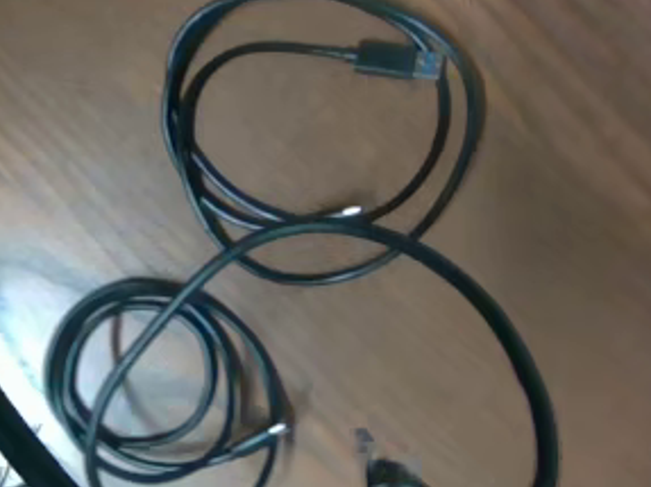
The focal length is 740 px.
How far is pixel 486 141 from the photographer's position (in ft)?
1.225

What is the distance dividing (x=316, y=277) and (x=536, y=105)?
13.0cm

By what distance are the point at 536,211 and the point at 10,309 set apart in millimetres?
259

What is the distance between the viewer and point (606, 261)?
14.82 inches

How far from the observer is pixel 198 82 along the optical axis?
1.179 ft

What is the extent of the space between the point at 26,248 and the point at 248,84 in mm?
137

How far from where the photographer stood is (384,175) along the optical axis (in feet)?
1.207

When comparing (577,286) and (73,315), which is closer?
(73,315)

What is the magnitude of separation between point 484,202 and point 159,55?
171 mm

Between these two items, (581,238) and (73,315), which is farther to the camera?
(581,238)

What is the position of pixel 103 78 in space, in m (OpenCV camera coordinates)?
(-0.110, -0.083, 0.356)

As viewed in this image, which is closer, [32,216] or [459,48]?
[32,216]

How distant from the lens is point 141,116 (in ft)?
1.173

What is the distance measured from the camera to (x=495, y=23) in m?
0.376

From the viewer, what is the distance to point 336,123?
36.7 centimetres

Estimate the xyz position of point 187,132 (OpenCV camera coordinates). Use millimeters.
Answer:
(-68, -55, 358)

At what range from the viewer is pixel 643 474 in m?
0.374

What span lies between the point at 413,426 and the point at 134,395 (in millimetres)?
135

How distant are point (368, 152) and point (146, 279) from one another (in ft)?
0.406

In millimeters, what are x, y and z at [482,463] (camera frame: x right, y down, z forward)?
(71, 104, 368)

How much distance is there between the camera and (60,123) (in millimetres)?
353
